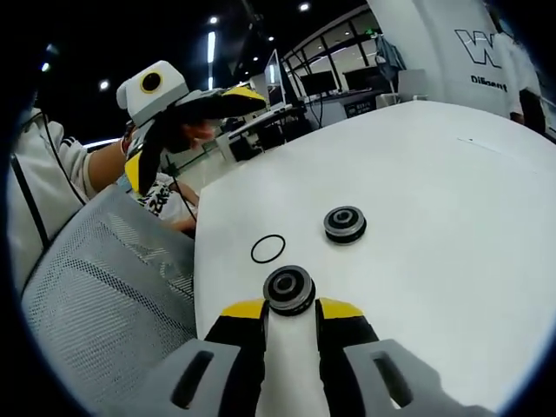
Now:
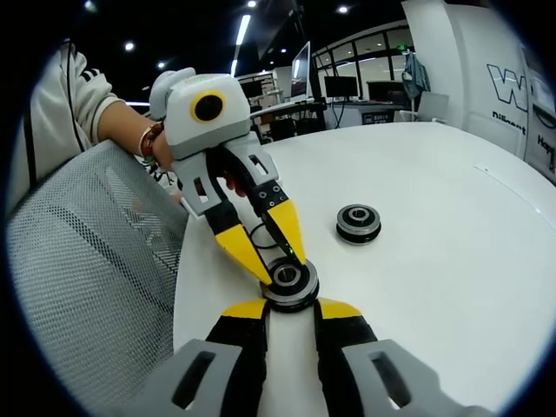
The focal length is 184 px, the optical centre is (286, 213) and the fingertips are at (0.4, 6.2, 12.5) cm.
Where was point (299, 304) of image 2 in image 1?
[297, 307]
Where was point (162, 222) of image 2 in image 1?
[170, 252]
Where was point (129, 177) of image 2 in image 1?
[132, 217]
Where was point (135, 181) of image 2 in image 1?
[138, 219]
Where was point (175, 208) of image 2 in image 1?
[180, 236]
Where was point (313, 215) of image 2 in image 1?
[302, 224]
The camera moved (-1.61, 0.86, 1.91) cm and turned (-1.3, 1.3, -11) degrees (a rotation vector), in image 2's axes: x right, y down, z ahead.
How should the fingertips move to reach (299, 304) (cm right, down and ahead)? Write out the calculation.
Match in image 1: (297, 307)
Lens distortion: small
Without the rotation = (297, 307) rotated by (1.3, -1.3, 11) degrees = (275, 302)
Parallax in x = 275 - 299 = -24 px
Pixels from centre = 275 - 286 = -11 px
Depth = (focal length * move right - pixels from centre * move ahead) / parallax = (184 * (-1.61) - (-11) * 1.91) / (-24) = (-296.24 - (-21.01)) / (-24) = -275.23 / (-24) = 11.5 cm
Right of the camera ~ 0.9 cm
Down from the camera ~ 6.2 cm
From the fingertips = (right, down, depth) - fingertips = (0.9, 6.2, 11.5) - (0.4, 6.2, 12.5) = (0.5, 0.0, -1.0) cm
Is that point where the fingertips would close? yes
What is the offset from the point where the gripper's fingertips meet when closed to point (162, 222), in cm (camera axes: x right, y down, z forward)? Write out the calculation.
Match in image 1: (170, 252)
Lens distortion: too large to triangulate
Depth by eye ~ 21.8 cm
Right of the camera ~ -17.7 cm
Down from the camera ~ 1.3 cm
From the fingertips = (right, down, depth) - fingertips = (-17.7, 1.3, 21.8) - (0.4, 6.2, 12.5) = (-18.1, -4.9, 9.3) cm
Is that point where the fingertips would close? no
